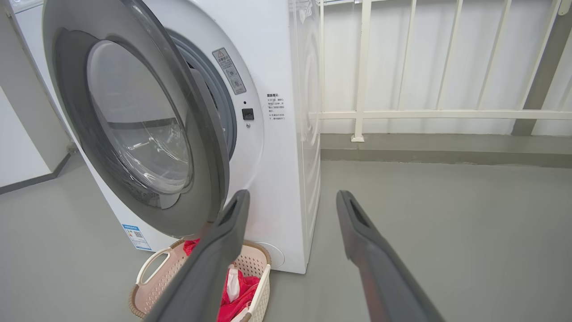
[INFO] the spot at pixel (487, 23) depth estimate: 1000 millimeters
[INFO] range to the spot at pixel (328, 143): 1336 millimeters
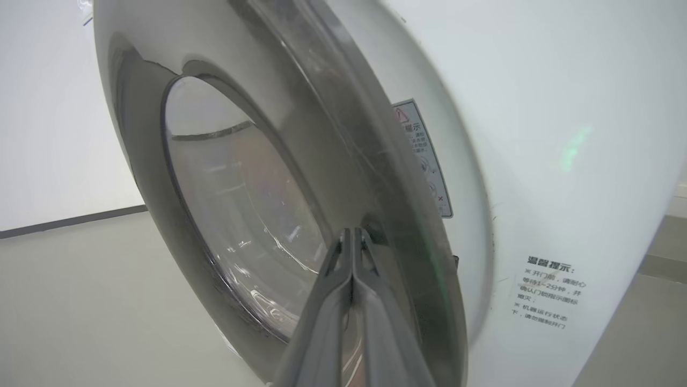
[INFO] the spot at pixel (637, 231) depth estimate: 124 millimeters
[INFO] range to the spot at pixel (497, 167): 169 millimeters
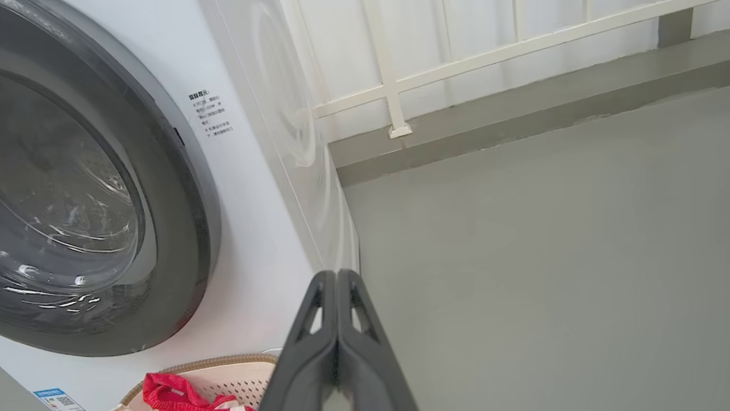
[INFO] the spot at pixel (678, 237) depth estimate: 741 millimeters
[INFO] range to the spot at pixel (713, 145): 958 millimeters
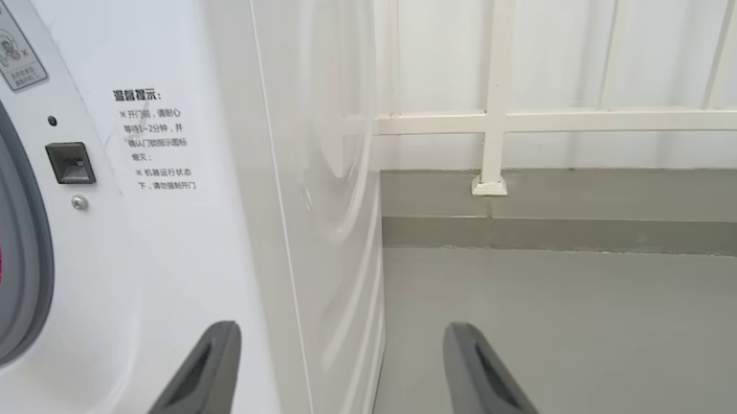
[INFO] the spot at pixel (462, 188) depth estimate: 1229 millimeters
[INFO] range to the spot at pixel (508, 88): 1120 millimeters
